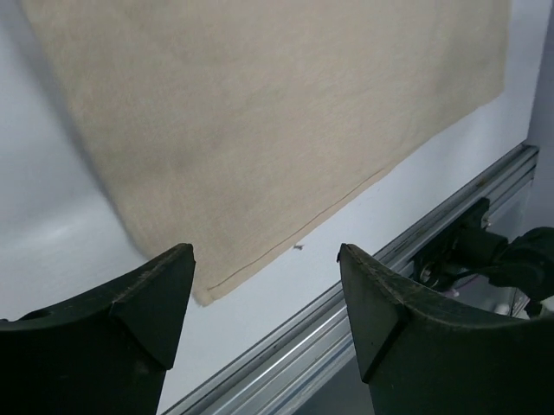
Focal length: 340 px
What is the distance between the camera and the surface at <151, 97>?
[A] 4.7 cm [B] 2.3 cm [C] 19.2 cm [D] 9.5 cm
C

At what distance from the camera does the surface at <293, 56> appear?
[A] 15.8 cm [B] 24.1 cm [C] 10.3 cm
B

At what distance from the camera does the surface at <31, 299> appear?
[A] 18.5 cm [B] 32.6 cm
A

I want to know how far the surface at <285, 207> is from the camera.
[A] 28.2 cm [B] 17.2 cm
A

need distance the surface at <31, 299> to the surface at <293, 56>
[A] 13.1 cm [B] 22.5 cm [C] 7.6 cm [D] 4.4 cm
B

is the surface at <170, 205> closer than 10 cm to the camera
[A] Yes [B] No
B

Distance of the surface at <145, 220> from the lens?
[A] 21.2 cm [B] 5.9 cm [C] 11.1 cm
A

How far from the camera would you say the surface at <169, 181> is?
[A] 8.6 cm [B] 13.5 cm [C] 33.8 cm [D] 21.4 cm
D

